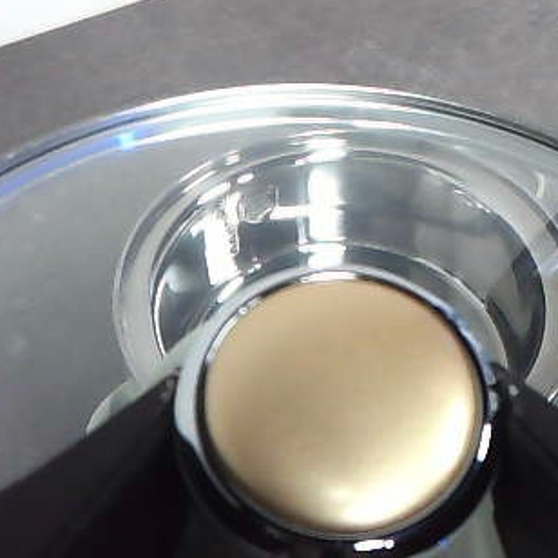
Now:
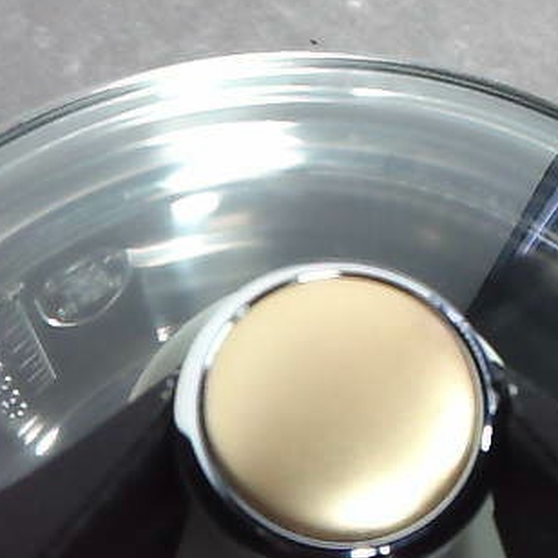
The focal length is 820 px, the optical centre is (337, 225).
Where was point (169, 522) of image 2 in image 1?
on the gripper
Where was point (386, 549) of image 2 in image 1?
moved
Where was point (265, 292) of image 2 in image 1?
moved
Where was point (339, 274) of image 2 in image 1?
moved
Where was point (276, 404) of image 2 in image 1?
moved
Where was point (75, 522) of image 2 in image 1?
on the gripper
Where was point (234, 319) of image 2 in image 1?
moved
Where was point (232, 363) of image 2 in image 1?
moved
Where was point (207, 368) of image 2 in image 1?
moved
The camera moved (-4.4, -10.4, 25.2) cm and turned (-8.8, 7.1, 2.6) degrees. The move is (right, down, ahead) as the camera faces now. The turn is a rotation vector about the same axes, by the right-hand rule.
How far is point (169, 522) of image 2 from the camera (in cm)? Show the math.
Same point in image 1: it moves with the camera, so can't triangulate
Depth by eye ≈ 11.9 cm
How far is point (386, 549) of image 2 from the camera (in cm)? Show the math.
Same point in image 1: it moved, so can't triangulate
Depth by eye ≈ 9.5 cm
